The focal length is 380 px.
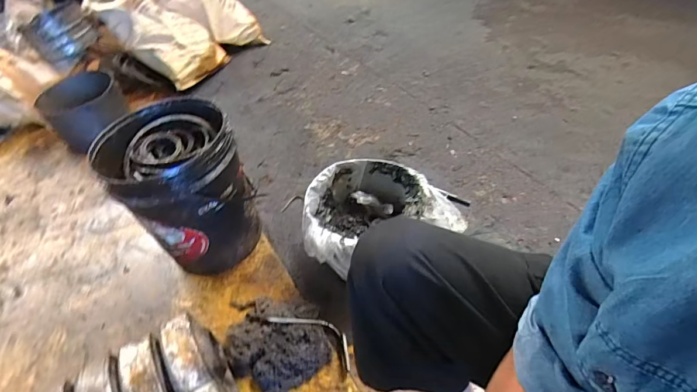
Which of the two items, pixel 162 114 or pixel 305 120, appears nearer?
pixel 162 114

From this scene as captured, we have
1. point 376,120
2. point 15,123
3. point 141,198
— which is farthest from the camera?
point 15,123

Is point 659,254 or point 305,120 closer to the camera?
point 659,254

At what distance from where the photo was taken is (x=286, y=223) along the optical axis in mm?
1144

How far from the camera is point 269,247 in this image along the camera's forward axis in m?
1.079

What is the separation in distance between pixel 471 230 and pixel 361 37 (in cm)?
149.4

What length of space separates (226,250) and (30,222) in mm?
745

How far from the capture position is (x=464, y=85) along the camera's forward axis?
167.1 cm

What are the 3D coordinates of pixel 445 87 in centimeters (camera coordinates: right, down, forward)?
(42.2, -47.3, 166.5)

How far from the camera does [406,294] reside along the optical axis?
45.0cm

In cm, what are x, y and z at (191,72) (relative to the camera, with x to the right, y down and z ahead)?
(-71.3, -55.9, 173.3)

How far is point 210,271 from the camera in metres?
1.058

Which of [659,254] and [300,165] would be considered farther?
[300,165]

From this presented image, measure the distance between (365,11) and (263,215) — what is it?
1.956 meters

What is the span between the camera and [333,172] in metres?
1.011

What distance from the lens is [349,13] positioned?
2.457 metres

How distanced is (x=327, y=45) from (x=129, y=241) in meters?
1.468

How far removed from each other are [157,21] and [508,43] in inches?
67.29

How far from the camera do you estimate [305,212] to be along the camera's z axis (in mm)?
907

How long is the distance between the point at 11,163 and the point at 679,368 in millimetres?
1885

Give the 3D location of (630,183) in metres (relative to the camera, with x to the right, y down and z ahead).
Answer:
(0.194, -0.009, 0.263)

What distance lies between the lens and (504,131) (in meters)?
1.398

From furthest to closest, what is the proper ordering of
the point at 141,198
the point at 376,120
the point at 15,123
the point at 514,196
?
the point at 15,123 > the point at 376,120 > the point at 514,196 > the point at 141,198
